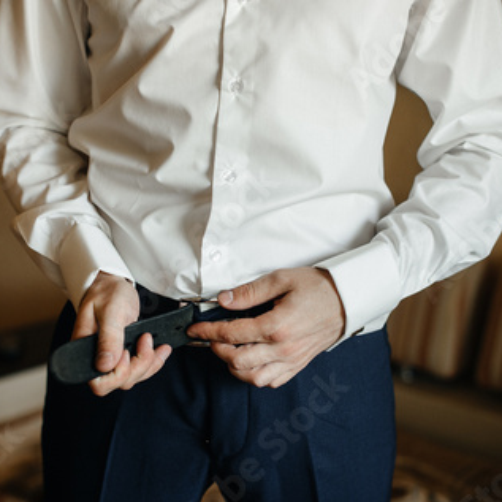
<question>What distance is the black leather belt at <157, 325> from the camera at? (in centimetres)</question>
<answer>100.8</answer>
